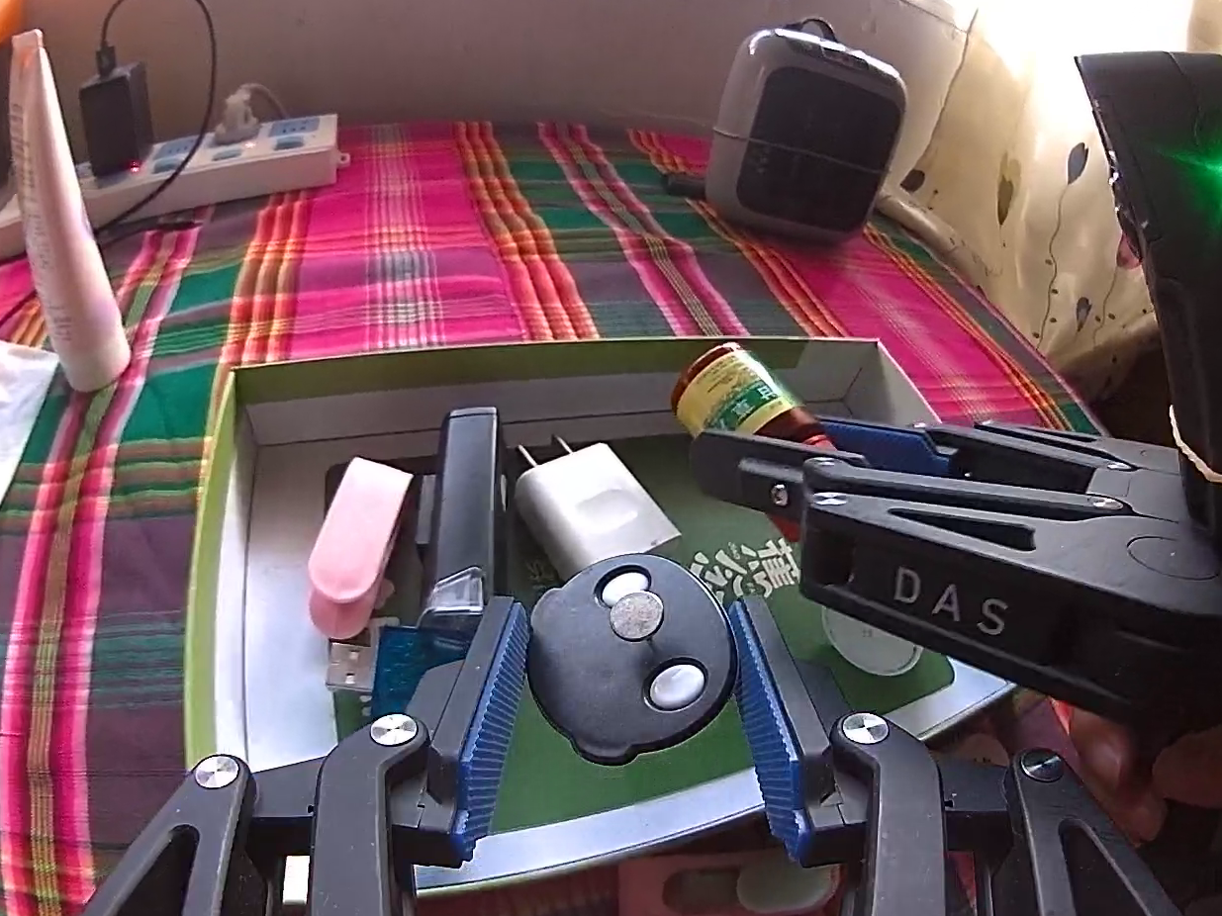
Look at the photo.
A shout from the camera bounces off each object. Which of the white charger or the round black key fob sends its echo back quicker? the round black key fob
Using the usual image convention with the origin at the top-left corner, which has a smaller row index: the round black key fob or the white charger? the white charger
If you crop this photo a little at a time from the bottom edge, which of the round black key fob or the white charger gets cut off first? the round black key fob
